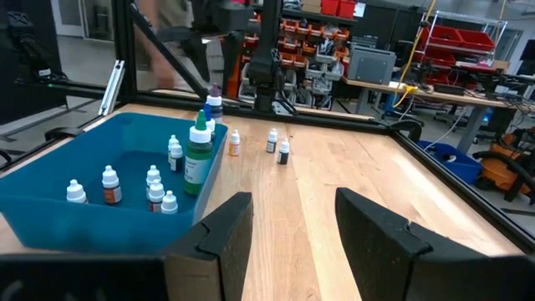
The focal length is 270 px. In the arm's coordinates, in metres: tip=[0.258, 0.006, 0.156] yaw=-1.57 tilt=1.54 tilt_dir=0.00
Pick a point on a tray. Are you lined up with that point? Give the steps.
Tray: pixel (50, 218)
Where the gripper would land if it went straight down: below the image
Offset right in the image ≈ -0.186 m
Offset up in the image ≈ 0.095 m
Image right, in the arm's axes = (cos(yaw), sin(yaw)) = (cos(-1.57), sin(-1.57)) = (0.001, -1.000)
Image up, in the arm's axes = (-sin(yaw), cos(yaw)) = (1.000, 0.001)
Move = offset right · image right + offset up · image up = -0.186 · (0.001, -1.000) + 0.095 · (1.000, 0.001) = (0.095, 0.186) m
New position = tip + move = (0.258, 0.006) + (0.095, 0.186) = (0.353, 0.192) m
Length of the move = √(0.095² + 0.186²) = 0.209 m
Lined up (within 0.02 m)? 0.209 ≥ 0.02, so no
